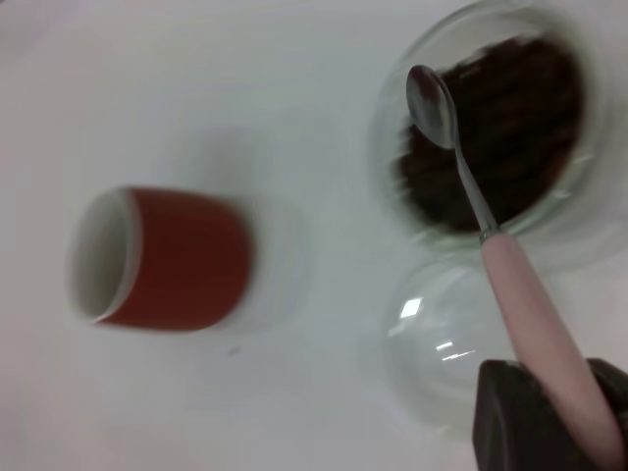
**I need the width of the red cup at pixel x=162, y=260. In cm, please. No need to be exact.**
11 centimetres

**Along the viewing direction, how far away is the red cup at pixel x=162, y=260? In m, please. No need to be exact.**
0.34 metres

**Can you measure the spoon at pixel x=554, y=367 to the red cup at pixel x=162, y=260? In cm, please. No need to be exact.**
26 centimetres

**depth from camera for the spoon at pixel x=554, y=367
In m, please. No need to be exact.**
0.11 metres

